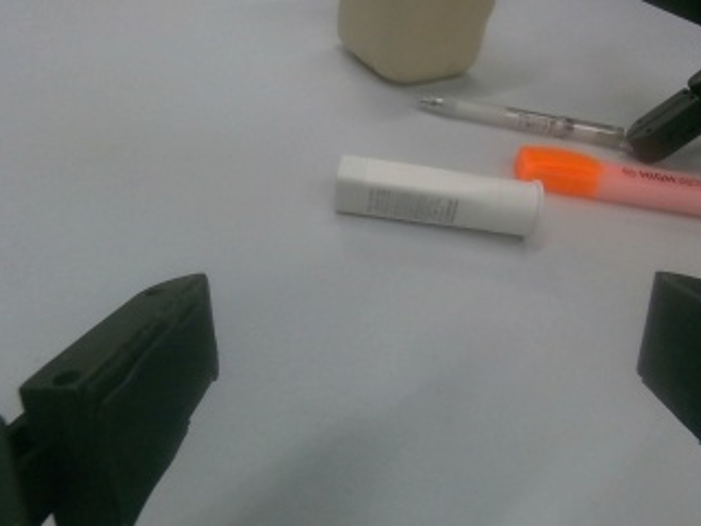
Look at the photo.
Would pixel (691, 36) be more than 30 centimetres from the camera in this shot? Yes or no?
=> yes
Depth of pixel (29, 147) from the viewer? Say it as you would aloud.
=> twenty-two centimetres
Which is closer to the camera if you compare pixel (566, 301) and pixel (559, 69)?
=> pixel (566, 301)
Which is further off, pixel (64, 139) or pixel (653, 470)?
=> pixel (64, 139)
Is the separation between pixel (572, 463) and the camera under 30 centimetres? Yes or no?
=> yes
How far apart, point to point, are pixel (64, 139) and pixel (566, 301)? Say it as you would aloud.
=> twenty-four centimetres
